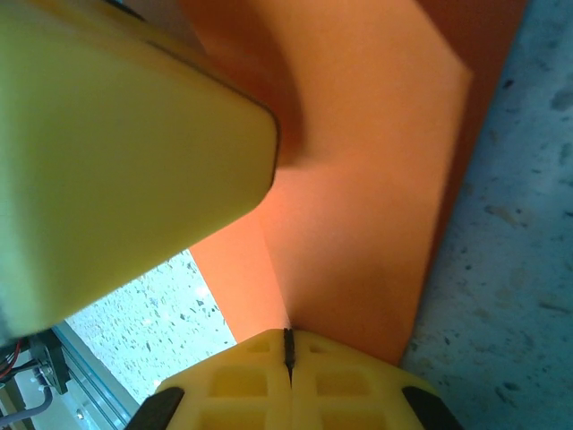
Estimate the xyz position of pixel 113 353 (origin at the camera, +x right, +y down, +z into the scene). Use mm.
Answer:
(-105, 81, 208)

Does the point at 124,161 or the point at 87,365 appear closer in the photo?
the point at 124,161

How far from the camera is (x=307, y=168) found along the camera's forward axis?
0.071 m

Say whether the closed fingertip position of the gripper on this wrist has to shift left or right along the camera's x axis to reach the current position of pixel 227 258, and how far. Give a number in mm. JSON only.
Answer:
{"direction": "left", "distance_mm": 18}

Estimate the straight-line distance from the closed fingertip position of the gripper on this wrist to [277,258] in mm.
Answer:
26

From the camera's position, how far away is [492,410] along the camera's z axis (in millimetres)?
64

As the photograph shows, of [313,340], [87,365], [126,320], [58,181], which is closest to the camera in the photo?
[58,181]

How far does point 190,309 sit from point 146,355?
6.7 centimetres

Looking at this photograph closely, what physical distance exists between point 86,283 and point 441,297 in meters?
0.057

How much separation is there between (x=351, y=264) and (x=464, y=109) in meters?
0.036

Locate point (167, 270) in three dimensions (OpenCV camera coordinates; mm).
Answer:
(-44, 19, 129)

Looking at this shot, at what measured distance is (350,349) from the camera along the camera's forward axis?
0.078 meters

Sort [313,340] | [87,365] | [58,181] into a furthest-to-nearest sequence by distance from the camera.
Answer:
[87,365]
[313,340]
[58,181]

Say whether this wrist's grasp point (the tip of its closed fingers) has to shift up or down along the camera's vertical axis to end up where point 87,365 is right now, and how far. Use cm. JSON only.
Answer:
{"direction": "down", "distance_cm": 7.9}

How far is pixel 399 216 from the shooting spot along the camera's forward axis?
63mm

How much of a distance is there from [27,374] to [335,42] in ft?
1.581

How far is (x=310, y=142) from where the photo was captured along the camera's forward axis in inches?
2.68

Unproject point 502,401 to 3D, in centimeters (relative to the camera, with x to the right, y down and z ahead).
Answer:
(3.9, 3.3, 6.2)

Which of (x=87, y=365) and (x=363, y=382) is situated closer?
(x=363, y=382)

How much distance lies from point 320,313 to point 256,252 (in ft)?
0.074

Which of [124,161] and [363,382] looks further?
[363,382]

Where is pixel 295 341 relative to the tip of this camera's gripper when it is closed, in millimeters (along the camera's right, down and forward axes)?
(1, -6, -11)

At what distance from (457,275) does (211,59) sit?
0.065 m

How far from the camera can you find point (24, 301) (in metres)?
0.037

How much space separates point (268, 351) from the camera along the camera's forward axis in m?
0.078

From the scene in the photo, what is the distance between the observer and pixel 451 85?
5.0 centimetres

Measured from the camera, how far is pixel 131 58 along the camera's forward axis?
33 mm
